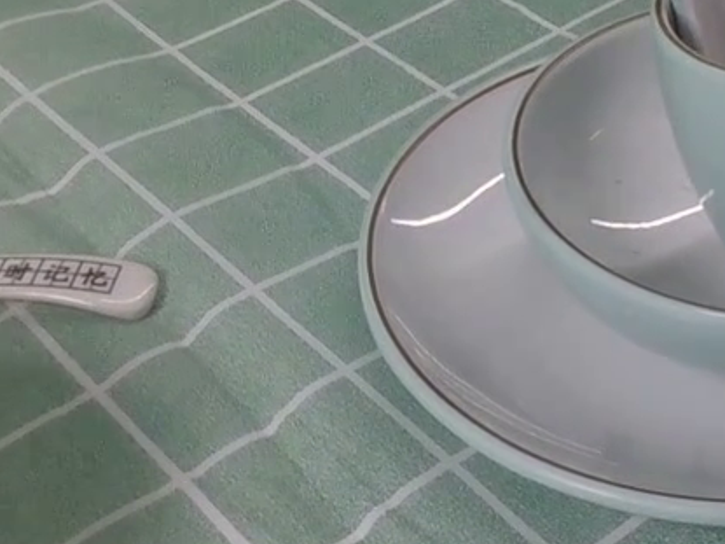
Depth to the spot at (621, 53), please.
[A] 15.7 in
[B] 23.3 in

A

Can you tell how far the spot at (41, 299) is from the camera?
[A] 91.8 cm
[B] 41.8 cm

B

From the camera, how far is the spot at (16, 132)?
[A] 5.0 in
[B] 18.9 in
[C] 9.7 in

B

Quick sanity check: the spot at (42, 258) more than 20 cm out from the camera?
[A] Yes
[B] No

A

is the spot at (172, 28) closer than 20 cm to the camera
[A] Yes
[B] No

B

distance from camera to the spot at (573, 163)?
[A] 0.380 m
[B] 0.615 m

A

